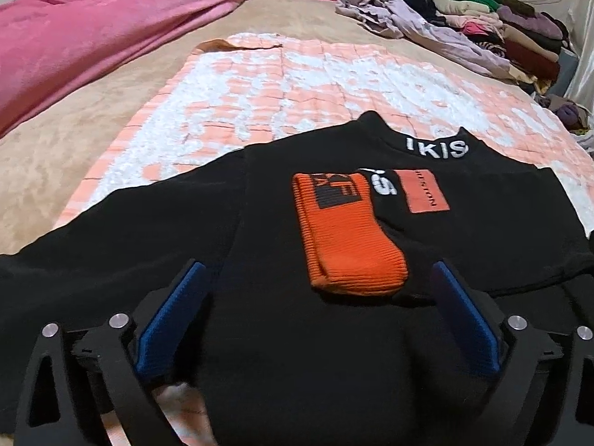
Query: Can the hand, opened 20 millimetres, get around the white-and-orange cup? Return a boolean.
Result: not in frame
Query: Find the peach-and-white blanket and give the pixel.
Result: [299, 88]
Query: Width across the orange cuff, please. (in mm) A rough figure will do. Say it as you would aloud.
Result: fifty-two millimetres
